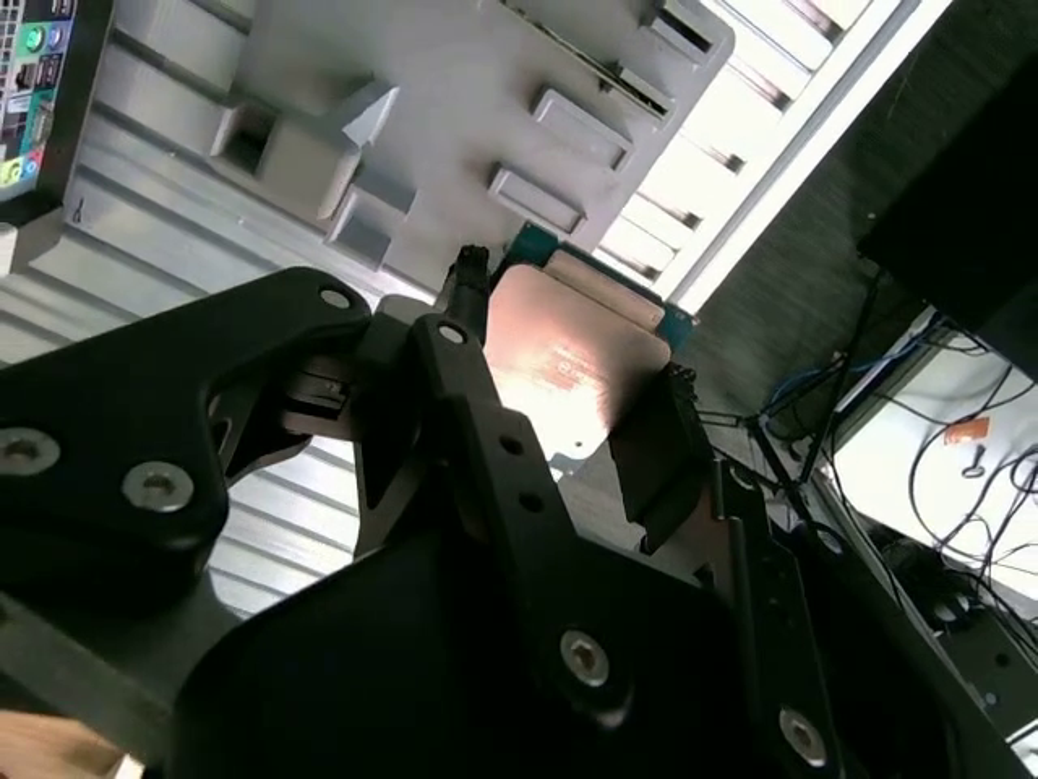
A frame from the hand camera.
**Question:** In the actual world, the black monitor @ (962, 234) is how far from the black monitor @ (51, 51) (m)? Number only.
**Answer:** 1.232

